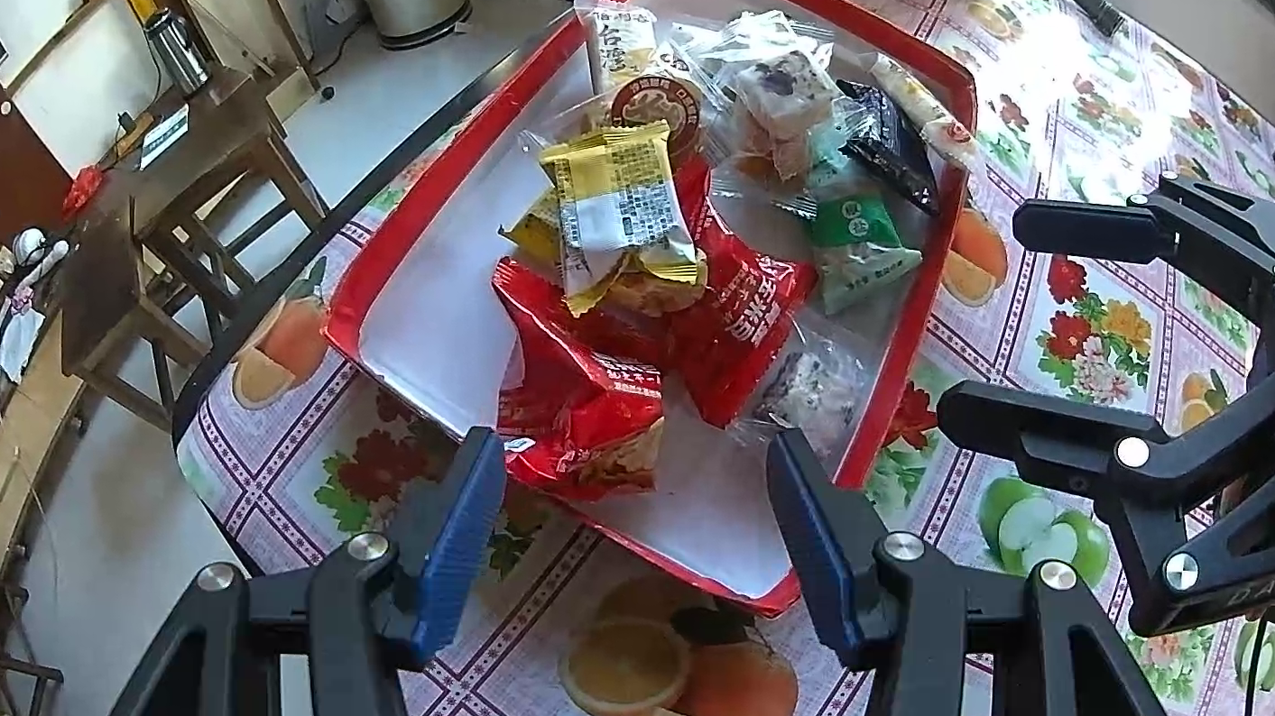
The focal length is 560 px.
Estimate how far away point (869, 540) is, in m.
0.077
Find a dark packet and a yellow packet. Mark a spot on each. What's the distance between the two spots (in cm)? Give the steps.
Dark packet: pixel (890, 149), depth: about 21.7 cm
Yellow packet: pixel (619, 210), depth: about 18.3 cm
Difference across the image: about 12.0 cm
Depth difference = 21.7 - 18.3 = 3.4 cm
Straight-line distance = sqrt(difference across the image^2 + depth difference^2) = sqrt(12.0^2 + 3.4^2) = 12.5 cm
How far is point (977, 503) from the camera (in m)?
0.199
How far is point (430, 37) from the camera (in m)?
1.736
